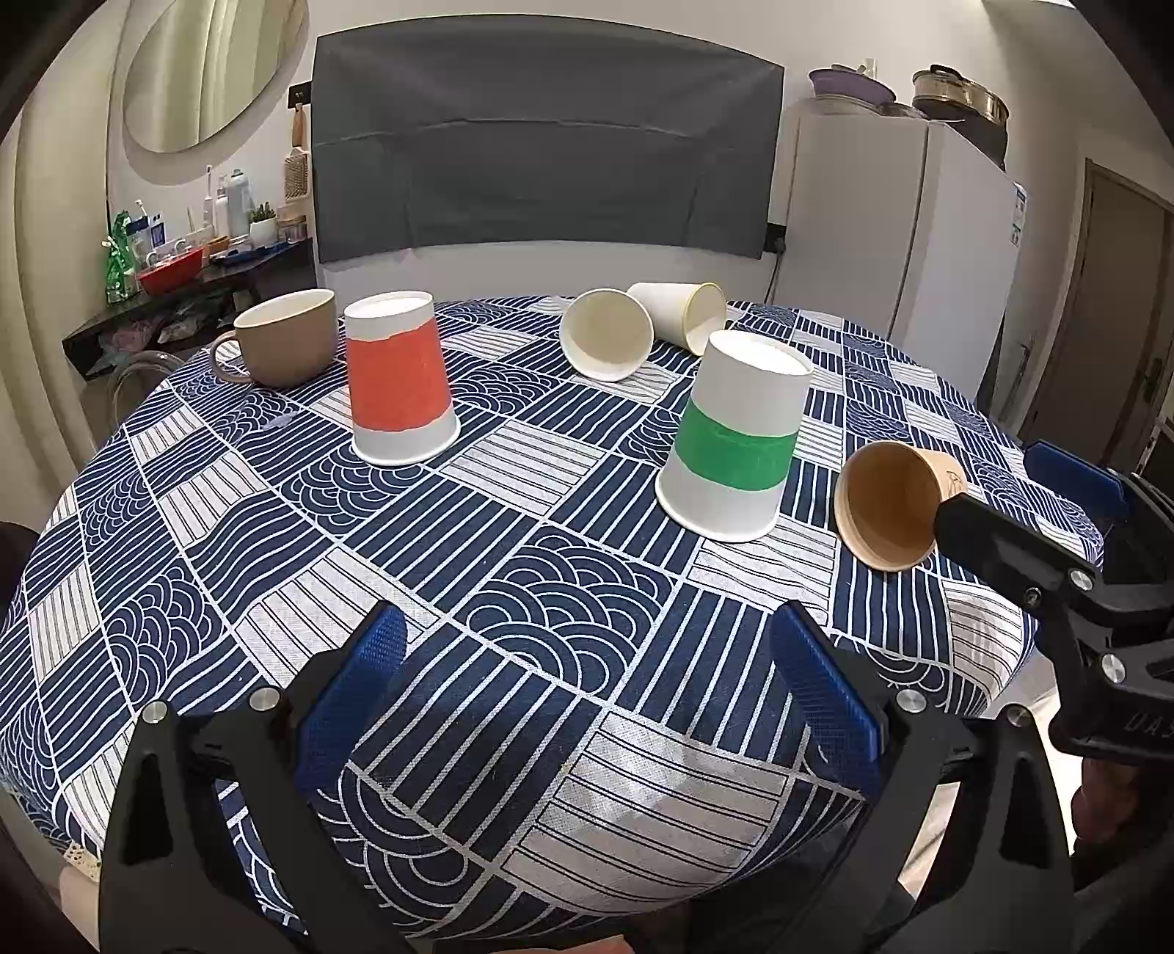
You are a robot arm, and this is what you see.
- If this photo were mirrored by mistake, on which side of the white cup at (605, 329) would the orange-banded cup at (401, 398) appear, left or right?
- Right
- If I crop a thin strip at a time from the left side, which of the orange-banded cup at (401, 398) or the white cup at (605, 329) stays in the picture longer?
- The white cup
